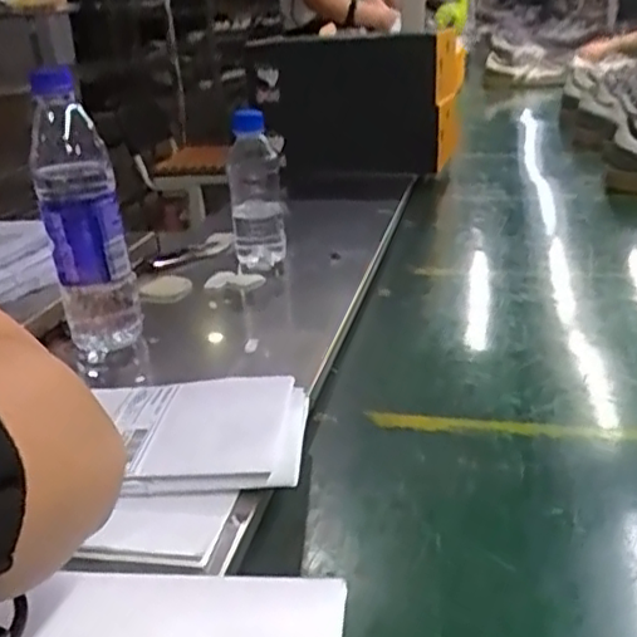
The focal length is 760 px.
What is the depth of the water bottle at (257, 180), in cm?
85.2
